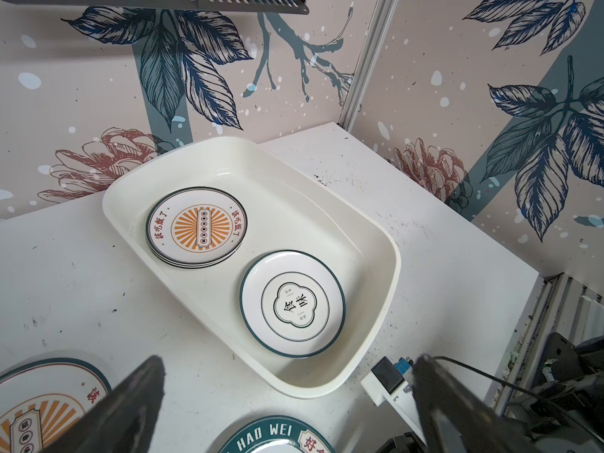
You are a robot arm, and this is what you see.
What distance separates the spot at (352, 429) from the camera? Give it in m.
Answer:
0.358
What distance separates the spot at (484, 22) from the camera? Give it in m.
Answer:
0.580
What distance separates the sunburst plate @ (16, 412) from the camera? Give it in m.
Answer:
0.281
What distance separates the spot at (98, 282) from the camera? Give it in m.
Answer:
0.393
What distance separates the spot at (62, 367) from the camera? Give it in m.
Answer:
0.317
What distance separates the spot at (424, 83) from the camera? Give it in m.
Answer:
0.718
